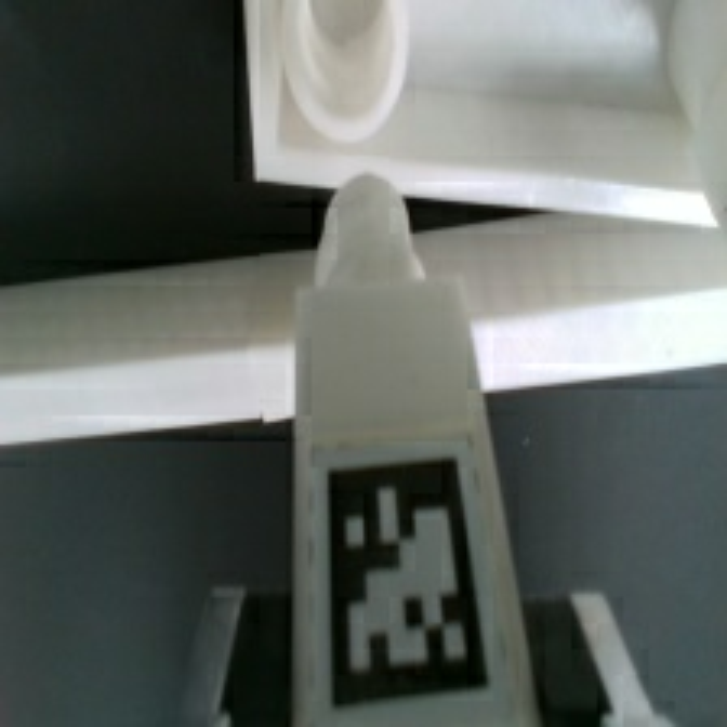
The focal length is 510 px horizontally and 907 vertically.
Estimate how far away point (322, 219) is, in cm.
19.4
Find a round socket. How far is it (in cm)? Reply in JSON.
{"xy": [335, 60], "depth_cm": 15.3}
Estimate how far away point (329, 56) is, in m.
0.153
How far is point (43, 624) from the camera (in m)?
0.318
